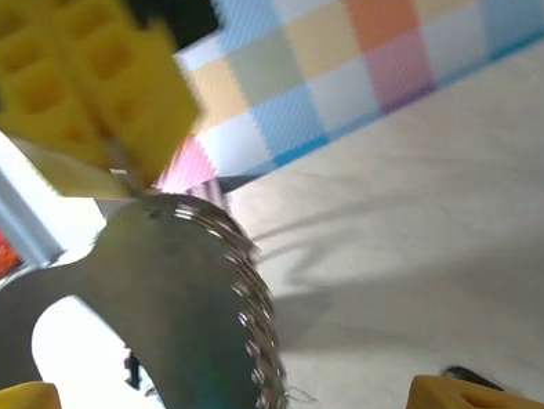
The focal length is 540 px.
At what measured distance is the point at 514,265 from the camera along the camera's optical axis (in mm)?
475

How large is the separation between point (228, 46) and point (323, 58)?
0.136m

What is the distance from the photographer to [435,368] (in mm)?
424

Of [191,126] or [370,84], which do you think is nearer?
[191,126]

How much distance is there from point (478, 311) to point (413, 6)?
0.472m

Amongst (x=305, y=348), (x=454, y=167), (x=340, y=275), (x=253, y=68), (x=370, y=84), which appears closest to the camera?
(x=305, y=348)

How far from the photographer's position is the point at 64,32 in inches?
5.14

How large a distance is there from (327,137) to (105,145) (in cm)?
71.9

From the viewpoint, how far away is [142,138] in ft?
0.412

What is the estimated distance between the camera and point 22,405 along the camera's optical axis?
78 mm

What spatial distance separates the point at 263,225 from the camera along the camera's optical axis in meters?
0.671

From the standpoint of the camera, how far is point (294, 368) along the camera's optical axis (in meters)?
0.475

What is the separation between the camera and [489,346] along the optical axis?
42.3 cm

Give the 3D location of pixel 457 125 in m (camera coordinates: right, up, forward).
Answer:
(0.223, 0.096, 0.677)

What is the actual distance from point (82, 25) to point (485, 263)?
43.5 centimetres

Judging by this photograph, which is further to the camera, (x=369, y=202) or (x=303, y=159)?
(x=303, y=159)

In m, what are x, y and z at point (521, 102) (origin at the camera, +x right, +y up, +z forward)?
(0.291, 0.119, 0.662)
